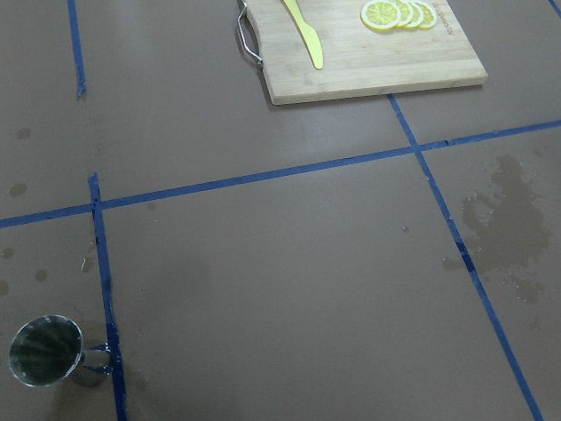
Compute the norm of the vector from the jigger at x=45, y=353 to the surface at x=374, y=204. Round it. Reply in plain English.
Around 37 centimeters.
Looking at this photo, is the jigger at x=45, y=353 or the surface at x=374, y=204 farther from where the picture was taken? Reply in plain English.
I'd go with the surface at x=374, y=204.
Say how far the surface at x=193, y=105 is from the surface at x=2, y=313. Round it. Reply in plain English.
About 31 centimeters.
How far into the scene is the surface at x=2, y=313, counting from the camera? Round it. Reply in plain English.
39 centimeters from the camera.
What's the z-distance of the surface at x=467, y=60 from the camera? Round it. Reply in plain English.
It's 61 centimeters away.
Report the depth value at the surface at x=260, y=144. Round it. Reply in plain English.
Somewhere near 52 centimeters.
